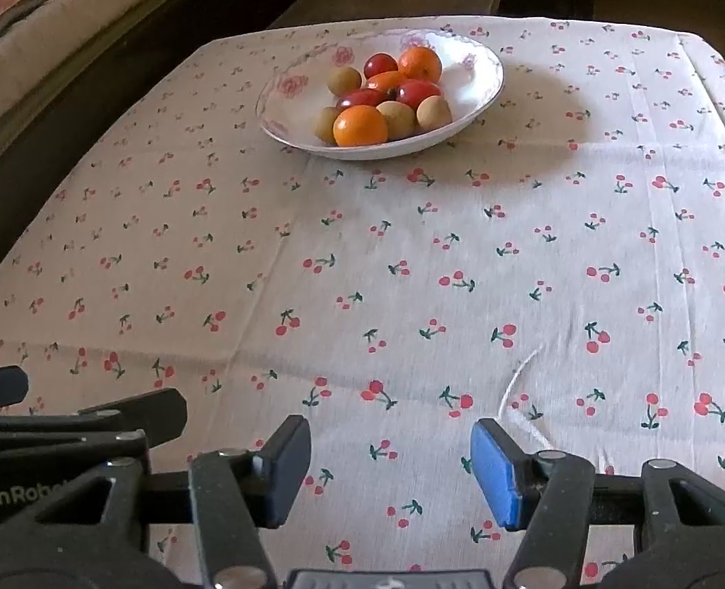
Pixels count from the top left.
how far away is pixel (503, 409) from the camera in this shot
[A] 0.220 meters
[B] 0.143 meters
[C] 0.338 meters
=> A
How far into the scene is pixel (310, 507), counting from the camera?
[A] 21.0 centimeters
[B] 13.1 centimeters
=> A
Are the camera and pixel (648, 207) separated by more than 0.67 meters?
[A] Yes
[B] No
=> B
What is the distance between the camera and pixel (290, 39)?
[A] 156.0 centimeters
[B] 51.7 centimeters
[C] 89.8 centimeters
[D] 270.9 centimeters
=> B
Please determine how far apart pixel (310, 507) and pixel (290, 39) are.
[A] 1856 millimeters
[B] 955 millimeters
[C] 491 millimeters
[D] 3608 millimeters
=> C
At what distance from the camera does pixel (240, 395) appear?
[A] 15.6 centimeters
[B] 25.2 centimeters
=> B
